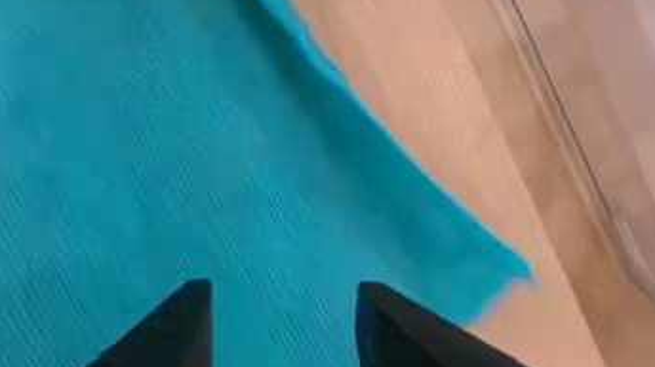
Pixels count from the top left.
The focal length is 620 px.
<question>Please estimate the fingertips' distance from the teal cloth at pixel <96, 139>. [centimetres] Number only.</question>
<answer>9.0</answer>
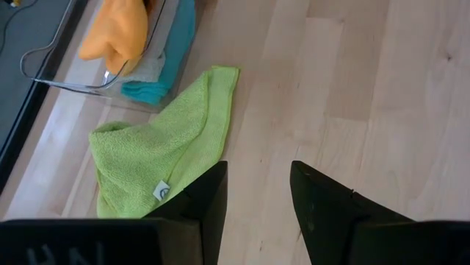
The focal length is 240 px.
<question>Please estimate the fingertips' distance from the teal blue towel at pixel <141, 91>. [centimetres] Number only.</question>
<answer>26.3</answer>
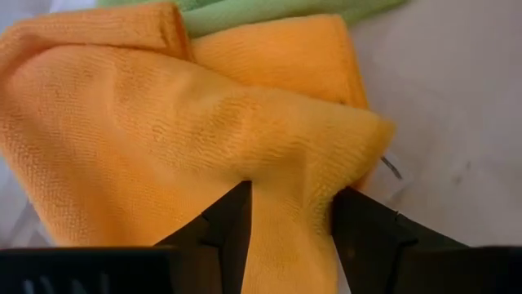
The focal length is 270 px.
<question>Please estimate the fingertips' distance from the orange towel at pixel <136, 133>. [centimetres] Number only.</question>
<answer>6.9</answer>
